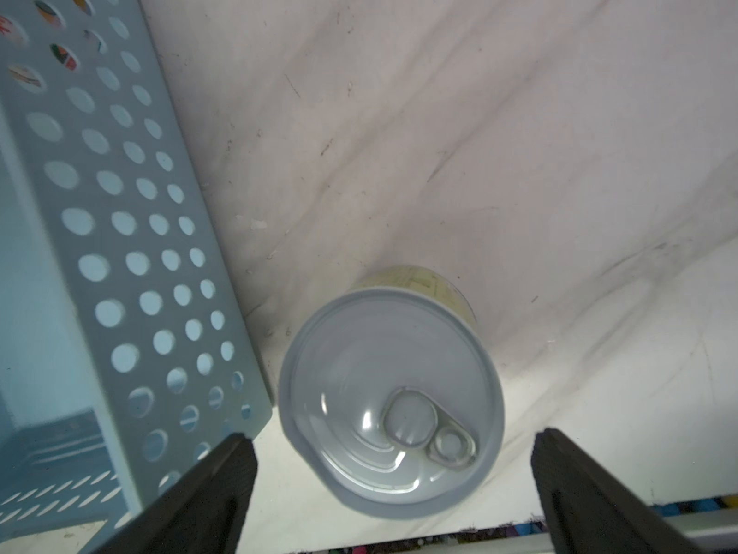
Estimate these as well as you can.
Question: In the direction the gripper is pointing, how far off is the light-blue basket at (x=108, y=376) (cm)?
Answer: 0.7

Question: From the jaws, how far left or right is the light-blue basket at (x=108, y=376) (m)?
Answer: left 0.086

